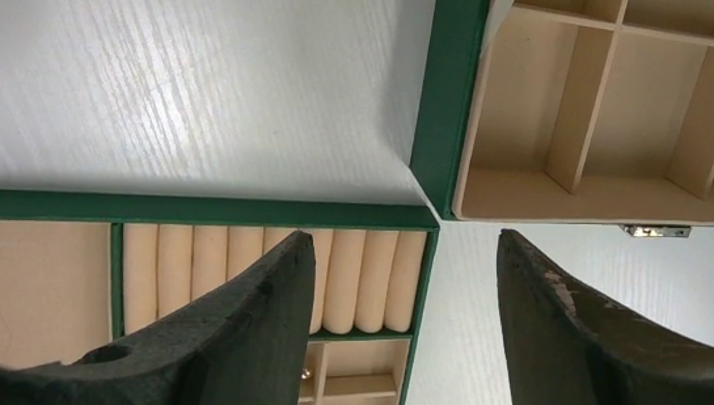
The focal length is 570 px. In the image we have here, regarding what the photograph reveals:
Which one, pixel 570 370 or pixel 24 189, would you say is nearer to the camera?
pixel 570 370

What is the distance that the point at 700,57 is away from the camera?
0.931 feet

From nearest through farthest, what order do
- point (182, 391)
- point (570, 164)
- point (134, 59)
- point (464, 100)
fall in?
point (182, 391)
point (464, 100)
point (134, 59)
point (570, 164)

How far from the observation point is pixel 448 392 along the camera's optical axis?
36.1cm

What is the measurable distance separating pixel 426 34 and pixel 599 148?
119mm

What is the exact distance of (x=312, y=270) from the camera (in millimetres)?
145

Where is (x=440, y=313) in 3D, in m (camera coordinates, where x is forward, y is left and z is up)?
(0.333, -0.050, -0.065)

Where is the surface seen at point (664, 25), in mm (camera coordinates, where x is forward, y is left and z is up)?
(275, -160, 92)

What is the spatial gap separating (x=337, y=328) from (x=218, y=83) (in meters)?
0.137

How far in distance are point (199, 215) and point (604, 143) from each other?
0.213 m

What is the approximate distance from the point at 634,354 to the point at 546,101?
0.233 meters

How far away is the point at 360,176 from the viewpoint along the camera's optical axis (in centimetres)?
28.7

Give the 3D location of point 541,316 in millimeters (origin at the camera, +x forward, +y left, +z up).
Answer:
(94, -31, -19)

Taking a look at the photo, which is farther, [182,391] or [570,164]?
[570,164]

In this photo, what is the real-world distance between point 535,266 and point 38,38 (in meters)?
0.224

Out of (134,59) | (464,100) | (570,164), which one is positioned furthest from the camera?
(570,164)

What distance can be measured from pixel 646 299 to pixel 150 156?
0.309 m

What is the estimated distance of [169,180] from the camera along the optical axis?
273mm

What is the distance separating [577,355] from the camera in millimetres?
75

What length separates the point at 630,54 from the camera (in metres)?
0.279

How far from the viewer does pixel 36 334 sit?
0.293 metres

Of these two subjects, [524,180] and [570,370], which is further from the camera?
[524,180]

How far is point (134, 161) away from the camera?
0.267 meters
